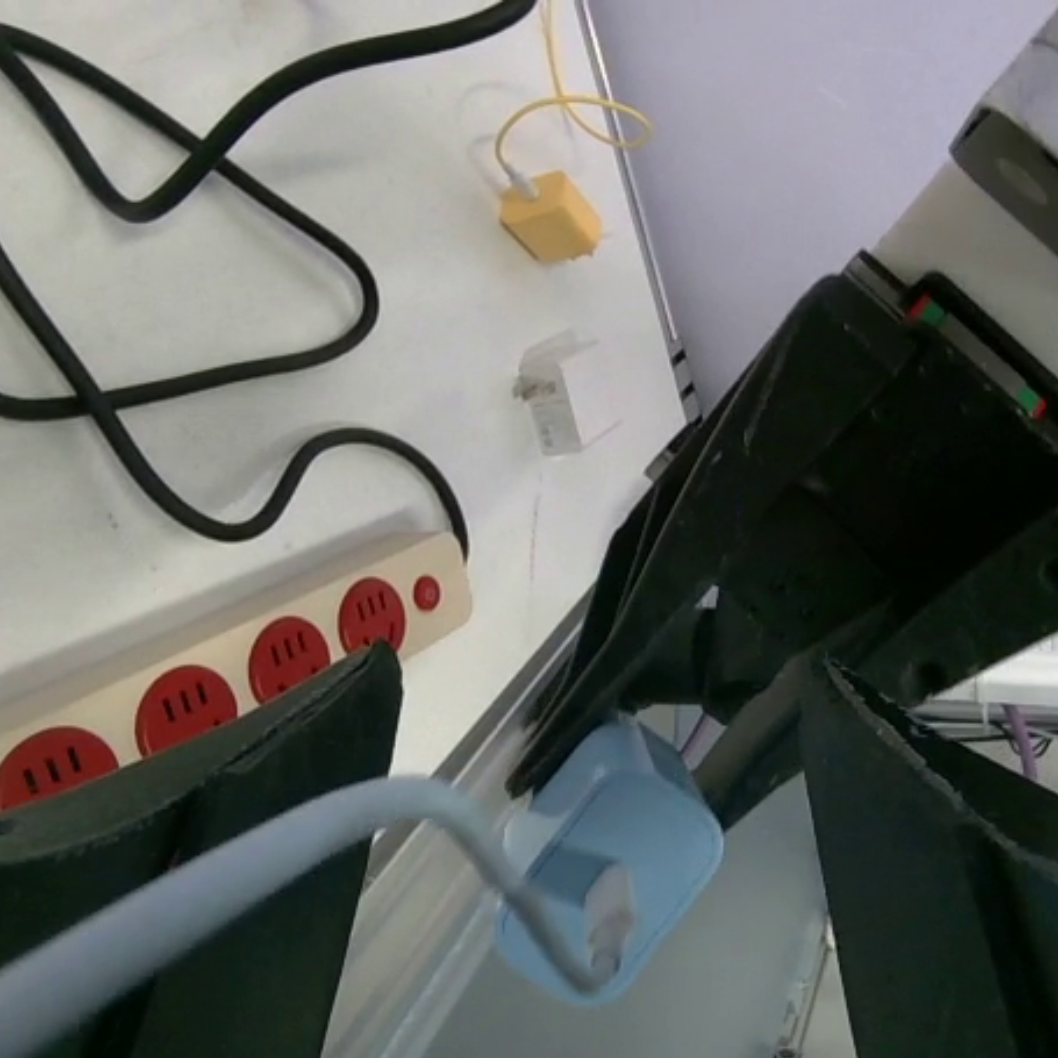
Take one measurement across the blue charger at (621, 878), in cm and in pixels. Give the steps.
True span ~ 3.6 cm
Edges: (528, 806), (677, 922)
Apparent span = sqrt((677 - 528)**2 + (922 - 806)**2) = 189 px
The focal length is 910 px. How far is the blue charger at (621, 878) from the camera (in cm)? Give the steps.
Depth = focal length * true span / apparent span = 910 * 3.6 / 189 = 17.3 cm
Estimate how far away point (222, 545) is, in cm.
34.7
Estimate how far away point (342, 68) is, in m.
0.265
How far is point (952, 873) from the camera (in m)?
0.079
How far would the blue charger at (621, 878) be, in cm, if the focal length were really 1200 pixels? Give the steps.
Depth = focal length * true span / apparent span = 1200 * 3.6 / 189 = 22.9 cm
